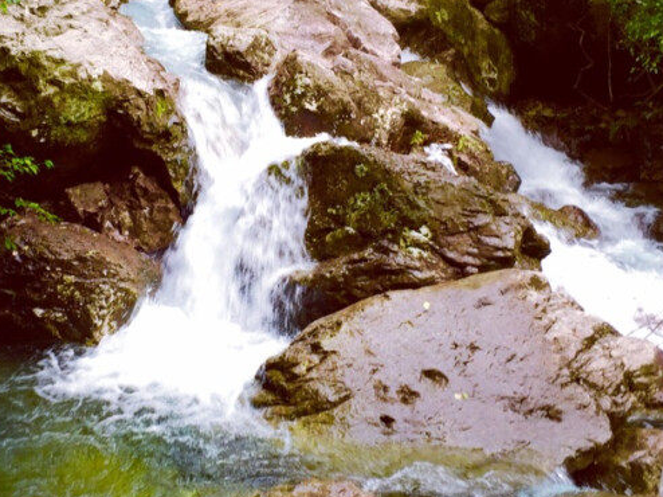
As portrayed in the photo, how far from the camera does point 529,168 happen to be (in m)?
11.4

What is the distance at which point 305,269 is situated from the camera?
740 centimetres

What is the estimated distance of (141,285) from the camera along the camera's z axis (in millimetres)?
7364

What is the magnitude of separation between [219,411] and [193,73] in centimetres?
491

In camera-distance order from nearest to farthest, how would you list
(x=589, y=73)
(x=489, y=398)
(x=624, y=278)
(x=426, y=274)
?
1. (x=489, y=398)
2. (x=426, y=274)
3. (x=624, y=278)
4. (x=589, y=73)

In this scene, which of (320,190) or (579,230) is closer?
(320,190)

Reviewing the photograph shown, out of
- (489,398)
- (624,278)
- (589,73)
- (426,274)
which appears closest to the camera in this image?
(489,398)

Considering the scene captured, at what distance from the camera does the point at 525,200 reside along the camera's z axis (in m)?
9.01

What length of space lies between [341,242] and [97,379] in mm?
2577

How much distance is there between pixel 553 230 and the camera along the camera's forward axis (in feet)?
31.1

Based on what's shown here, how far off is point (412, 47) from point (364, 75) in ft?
8.23

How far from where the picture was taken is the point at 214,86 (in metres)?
9.13

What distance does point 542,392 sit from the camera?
5.83 m

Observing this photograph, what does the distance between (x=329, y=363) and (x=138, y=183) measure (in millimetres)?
3298

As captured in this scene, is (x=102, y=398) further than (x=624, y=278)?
No

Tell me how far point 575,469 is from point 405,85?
5722 millimetres

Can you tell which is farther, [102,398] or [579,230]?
[579,230]

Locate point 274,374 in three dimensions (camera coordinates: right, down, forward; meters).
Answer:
(-0.46, 0.97, 6.10)

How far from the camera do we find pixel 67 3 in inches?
349

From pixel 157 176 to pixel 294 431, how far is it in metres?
3.59

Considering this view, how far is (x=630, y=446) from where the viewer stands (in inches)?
215

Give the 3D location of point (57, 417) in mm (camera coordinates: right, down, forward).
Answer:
(-2108, 1282, 5806)

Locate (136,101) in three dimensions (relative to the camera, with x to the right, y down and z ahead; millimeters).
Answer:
(-2071, -1557, 7793)
